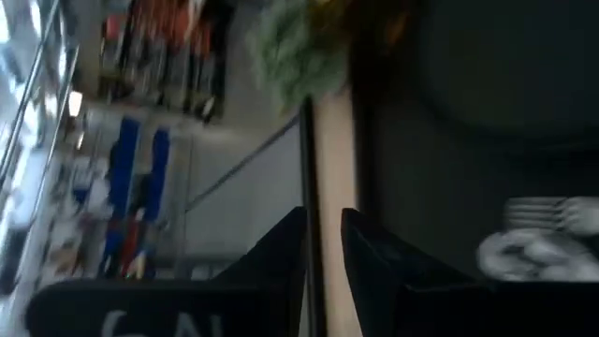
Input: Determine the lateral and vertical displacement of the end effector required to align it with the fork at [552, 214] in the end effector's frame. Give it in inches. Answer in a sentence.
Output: Aligning the claw with the fork at [552, 214] in the tool frame takes 6.9 in to the right and 2.0 in down.
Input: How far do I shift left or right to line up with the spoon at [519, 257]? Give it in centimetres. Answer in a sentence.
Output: The left/right gap between the gripper fingers and the spoon at [519, 257] measures 15.1 cm to the right.
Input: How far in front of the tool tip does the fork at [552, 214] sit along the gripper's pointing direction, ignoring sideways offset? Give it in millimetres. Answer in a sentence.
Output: The approach depth from the fingertips to the fork at [552, 214] is about 101 mm.
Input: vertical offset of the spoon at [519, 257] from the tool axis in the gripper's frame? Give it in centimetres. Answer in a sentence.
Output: The up/down offset of the spoon at [519, 257] from the tool axis, in the tool frame, is 8.1 cm down.
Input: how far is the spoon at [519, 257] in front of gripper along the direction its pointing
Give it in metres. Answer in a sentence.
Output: Counting only the direction the gripper points, the spoon at [519, 257] is ahead of the jaw tips by 0.091 m.
